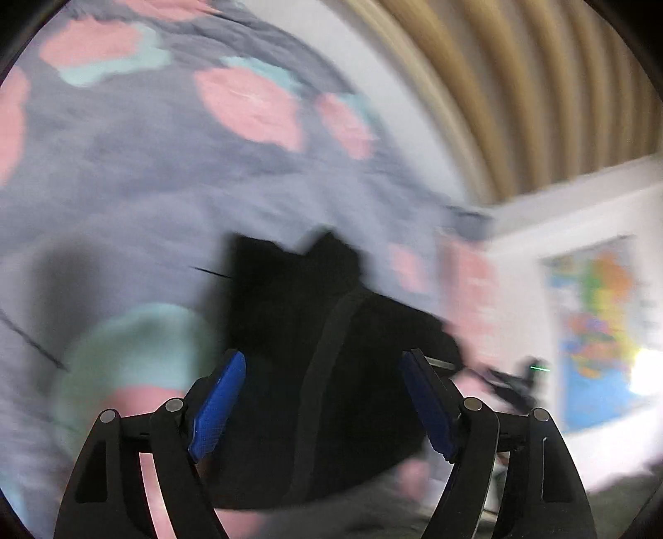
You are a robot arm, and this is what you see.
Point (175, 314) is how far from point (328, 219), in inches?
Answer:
12.1 in
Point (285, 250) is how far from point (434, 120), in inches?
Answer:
29.3 in
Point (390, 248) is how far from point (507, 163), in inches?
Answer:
27.9 in
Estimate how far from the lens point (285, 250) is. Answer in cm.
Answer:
33.2 cm
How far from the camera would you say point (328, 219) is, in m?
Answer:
0.437 m
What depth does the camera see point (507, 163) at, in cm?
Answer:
75.6 cm
